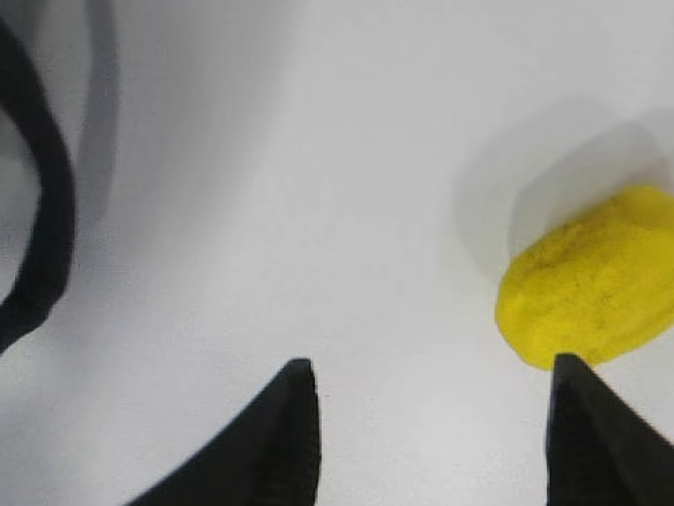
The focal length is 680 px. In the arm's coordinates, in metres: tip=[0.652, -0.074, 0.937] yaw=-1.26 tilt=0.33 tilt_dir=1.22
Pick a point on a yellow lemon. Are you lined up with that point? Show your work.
Yellow lemon: pixel (607, 296)
Where the gripper would land: (509, 259)
Offset right in the picture: about 0.032 m
Offset up in the picture: about -0.004 m
Picture right, in the arm's axes = (cos(yaw), sin(yaw)) = (cos(-1.26), sin(-1.26)) = (0.306, -0.952)
Picture up, in the arm's axes = (-sin(yaw), cos(yaw)) = (0.952, 0.306)
Move = offset right * picture right + offset up * picture up = 0.032 * (0.306, -0.952) + (-0.004) * (0.952, 0.306) = (0.006, -0.032) m
Goal = tip + move = (0.652, -0.074) + (0.006, -0.032) = (0.658, -0.106) m
Length of the move = sqrt(0.006^2 + (-0.032)^2) = 0.033 m
Lined up (within 0.02 m)? 0.033 >= 0.02, so no
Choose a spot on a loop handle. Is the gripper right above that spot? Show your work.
Loop handle: pixel (43, 232)
Where the gripper would land: (509, 259)
Offset right in the picture: about -0.188 m
Offset up in the picture: about 0.001 m
Picture right, in the arm's axes = (cos(yaw), sin(yaw)) = (cos(-1.26), sin(-1.26)) = (0.306, -0.952)
Picture up, in the arm's axes = (-sin(yaw), cos(yaw)) = (0.952, 0.306)
Move = offset right * picture right + offset up * picture up = -0.188 * (0.306, -0.952) + 0.001 * (0.952, 0.306) = (-0.057, 0.179) m
Goal = tip + move = (0.652, -0.074) + (-0.057, 0.179) = (0.595, 0.105) m
Length of the move = sqrt((-0.057)^2 + 0.179^2) = 0.188 m
Lined up (within 0.02 m)? 0.188 >= 0.02, so no
